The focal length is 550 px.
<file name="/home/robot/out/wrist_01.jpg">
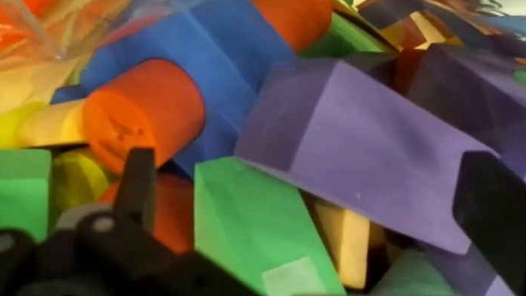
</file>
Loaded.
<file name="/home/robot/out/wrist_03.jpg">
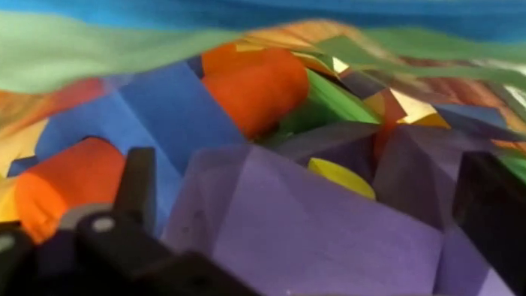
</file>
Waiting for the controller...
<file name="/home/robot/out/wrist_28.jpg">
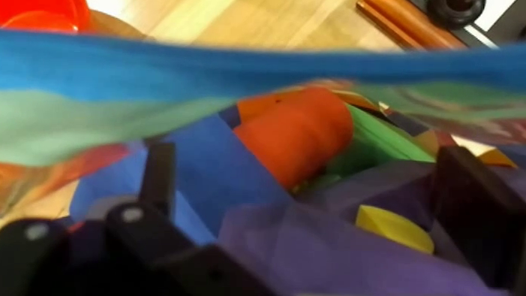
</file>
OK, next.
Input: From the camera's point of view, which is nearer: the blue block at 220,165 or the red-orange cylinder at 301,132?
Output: That would be the blue block.
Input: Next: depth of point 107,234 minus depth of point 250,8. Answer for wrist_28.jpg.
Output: Roughly -253 millimetres.
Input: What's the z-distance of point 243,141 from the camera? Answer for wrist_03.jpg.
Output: Roughly 204 millimetres from the viewpoint.
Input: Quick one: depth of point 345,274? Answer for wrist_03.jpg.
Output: Around 159 millimetres.
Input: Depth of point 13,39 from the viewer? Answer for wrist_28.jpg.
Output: Roughly 67 millimetres.
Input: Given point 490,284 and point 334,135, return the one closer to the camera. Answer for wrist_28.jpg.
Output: point 490,284
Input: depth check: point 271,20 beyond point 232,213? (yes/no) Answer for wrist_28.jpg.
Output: yes
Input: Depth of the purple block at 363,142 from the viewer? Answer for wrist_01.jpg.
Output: Roughly 171 millimetres from the viewpoint.
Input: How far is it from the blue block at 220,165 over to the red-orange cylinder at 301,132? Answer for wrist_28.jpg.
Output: ~71 millimetres
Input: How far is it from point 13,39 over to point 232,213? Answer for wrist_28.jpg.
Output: The distance is about 107 millimetres.
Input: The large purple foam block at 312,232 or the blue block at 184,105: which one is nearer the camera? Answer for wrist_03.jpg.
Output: That's the large purple foam block.
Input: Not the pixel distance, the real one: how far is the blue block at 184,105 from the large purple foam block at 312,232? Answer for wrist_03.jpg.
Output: 69 millimetres or so.
